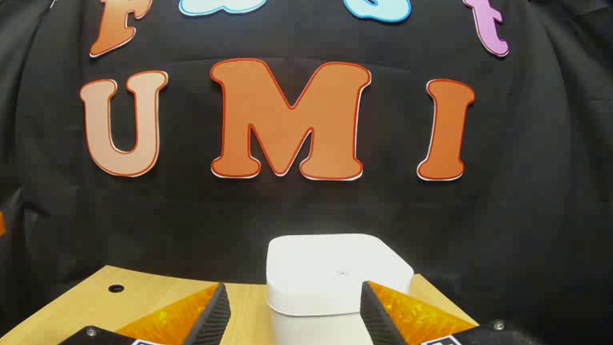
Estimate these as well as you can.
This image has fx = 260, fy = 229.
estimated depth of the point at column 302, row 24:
511 mm
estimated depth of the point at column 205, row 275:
648 mm
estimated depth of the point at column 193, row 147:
551 mm
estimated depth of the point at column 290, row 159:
578 mm
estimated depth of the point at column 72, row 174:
532 mm
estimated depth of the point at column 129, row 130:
522 mm
